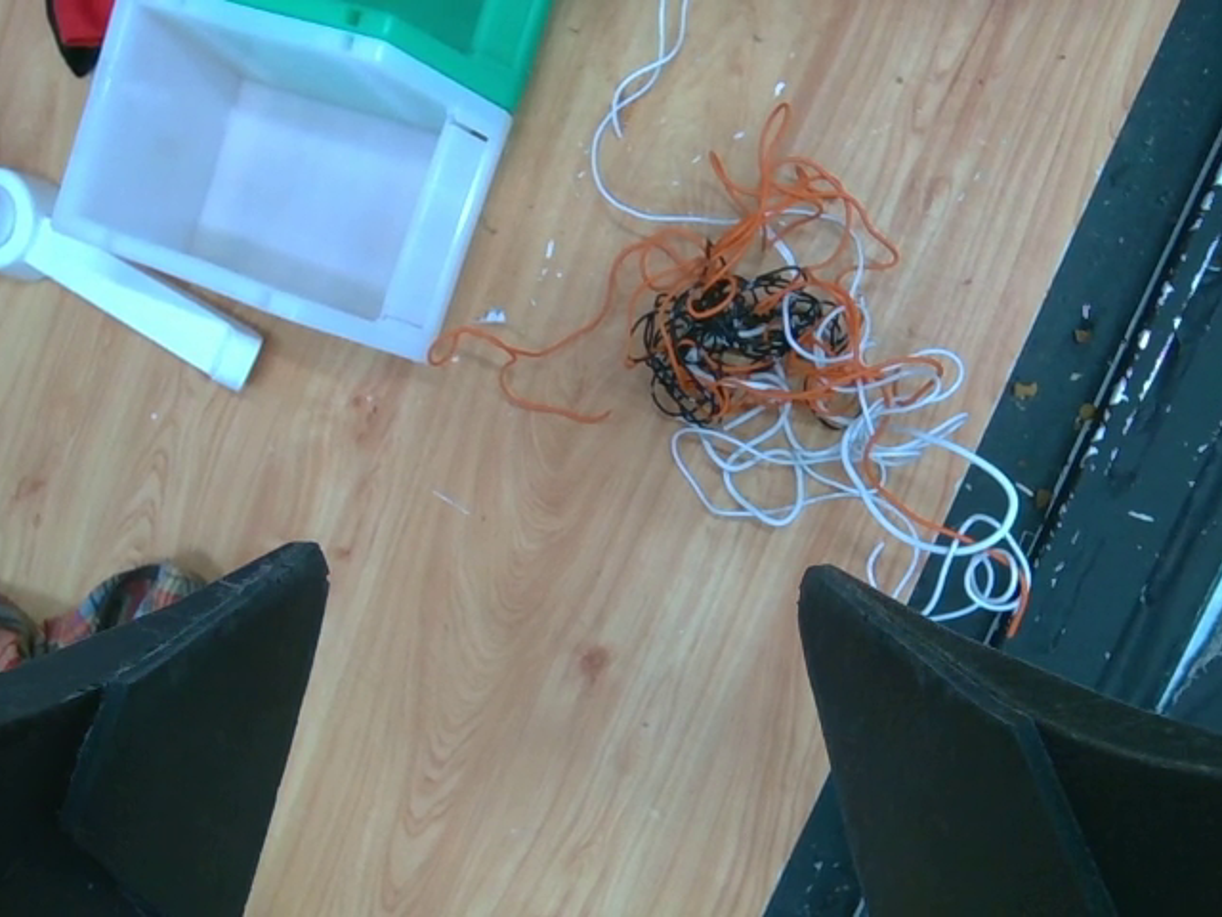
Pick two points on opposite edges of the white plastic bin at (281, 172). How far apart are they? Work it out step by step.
Actual size ≈ 18.5 cm
Edge pixels: (91, 97), (474, 228)
Size in the image = √((474 - 91)² + (228 - 97)²) = 405 px
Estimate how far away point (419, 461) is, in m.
0.416
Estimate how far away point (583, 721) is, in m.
0.393
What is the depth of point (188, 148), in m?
0.425
